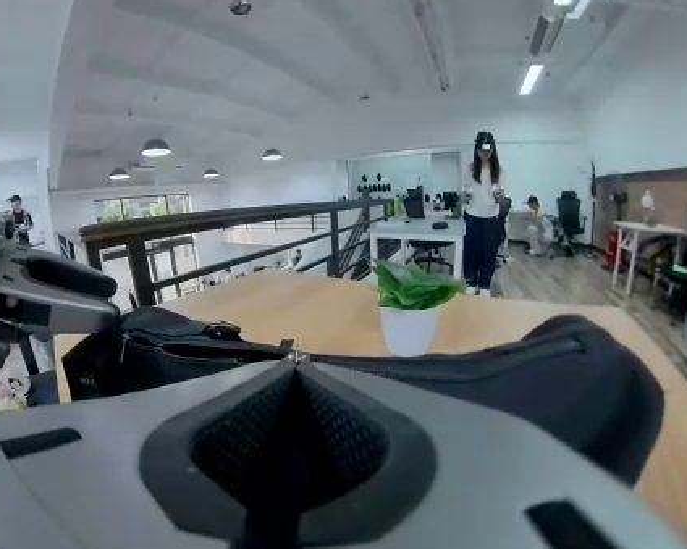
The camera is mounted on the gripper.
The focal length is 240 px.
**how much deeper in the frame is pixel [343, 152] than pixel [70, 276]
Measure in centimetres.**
544 centimetres

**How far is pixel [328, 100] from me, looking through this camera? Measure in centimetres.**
495 centimetres

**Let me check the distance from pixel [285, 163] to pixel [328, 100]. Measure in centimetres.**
193 centimetres

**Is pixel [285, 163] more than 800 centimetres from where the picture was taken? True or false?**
False

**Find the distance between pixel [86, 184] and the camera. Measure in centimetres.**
376 centimetres

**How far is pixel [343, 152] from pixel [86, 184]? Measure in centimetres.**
672 centimetres

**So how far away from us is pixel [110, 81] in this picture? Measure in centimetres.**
209 centimetres

